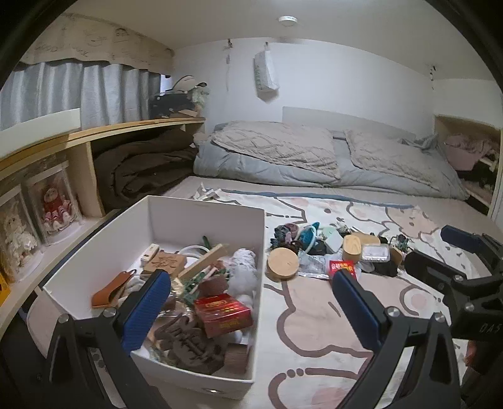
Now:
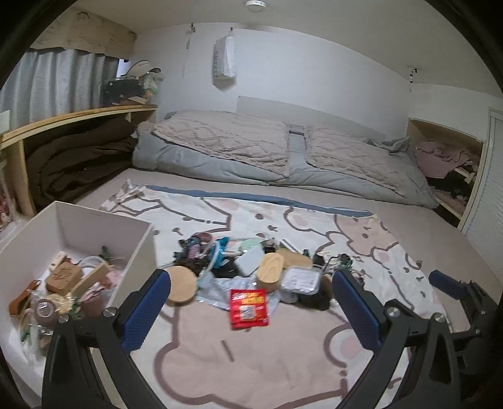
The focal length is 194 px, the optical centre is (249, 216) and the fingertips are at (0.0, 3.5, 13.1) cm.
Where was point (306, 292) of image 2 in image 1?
[382, 260]
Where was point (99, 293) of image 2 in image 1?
[219, 271]
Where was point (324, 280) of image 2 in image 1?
[392, 252]
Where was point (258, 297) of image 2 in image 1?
[348, 267]
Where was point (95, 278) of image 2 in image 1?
[207, 262]
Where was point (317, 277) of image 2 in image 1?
[386, 249]
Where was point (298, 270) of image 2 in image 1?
[371, 246]
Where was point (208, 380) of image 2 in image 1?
[325, 334]
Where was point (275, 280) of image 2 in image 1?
[359, 252]
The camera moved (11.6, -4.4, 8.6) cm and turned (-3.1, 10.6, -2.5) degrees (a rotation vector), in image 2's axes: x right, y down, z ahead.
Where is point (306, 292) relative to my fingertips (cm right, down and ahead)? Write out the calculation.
Match in image 1: (382, 260)
Lens distortion: too large to triangulate
Depth by eye ≈ 30.3 cm
Right of the camera ≈ 9.7 cm
Down from the camera ≈ 13.0 cm
From the fingertips = (right, down, depth) − fingertips = (9.7, 13.0, 30.3) − (0.0, 3.5, 13.1) = (9.7, 9.5, 17.2) cm
Is that point where the fingertips would close? no
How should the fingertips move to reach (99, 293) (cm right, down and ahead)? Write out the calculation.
Match in image 1: (219, 271)
Lens distortion: too large to triangulate
Depth by eye ≈ 20.6 cm
Right of the camera ≈ -22.2 cm
Down from the camera ≈ 11.4 cm
From the fingertips = (right, down, depth) − fingertips = (-22.2, 11.4, 20.6) − (0.0, 3.5, 13.1) = (-22.2, 7.9, 7.5) cm
Is that point where the fingertips would close? no
